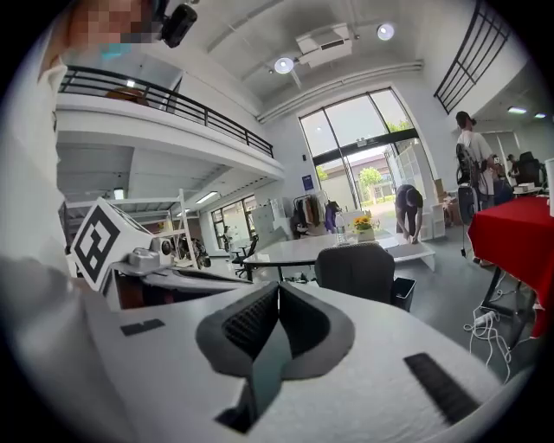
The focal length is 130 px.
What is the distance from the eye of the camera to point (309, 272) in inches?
83.30

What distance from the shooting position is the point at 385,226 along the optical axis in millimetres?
3268

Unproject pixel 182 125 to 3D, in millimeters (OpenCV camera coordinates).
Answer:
(-1481, -1402, 1451)

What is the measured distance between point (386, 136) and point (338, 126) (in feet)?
5.128

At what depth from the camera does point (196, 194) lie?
3.895 meters

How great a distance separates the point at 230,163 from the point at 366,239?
2.698 meters

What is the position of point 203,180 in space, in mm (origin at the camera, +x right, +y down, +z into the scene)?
(-2209, -1071, 3405)

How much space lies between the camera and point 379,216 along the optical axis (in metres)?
3.359

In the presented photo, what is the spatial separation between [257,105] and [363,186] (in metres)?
4.649

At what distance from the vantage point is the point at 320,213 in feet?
11.652

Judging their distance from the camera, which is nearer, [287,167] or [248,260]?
[248,260]

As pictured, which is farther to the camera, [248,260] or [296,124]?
[296,124]

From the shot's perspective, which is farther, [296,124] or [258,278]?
[296,124]

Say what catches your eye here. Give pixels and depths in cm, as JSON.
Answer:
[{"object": "chair", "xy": [357, 270], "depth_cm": 57.0}]

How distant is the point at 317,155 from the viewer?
402.1 cm

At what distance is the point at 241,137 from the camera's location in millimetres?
3142

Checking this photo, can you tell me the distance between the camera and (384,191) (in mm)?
3248

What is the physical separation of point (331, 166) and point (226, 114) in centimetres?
350.6
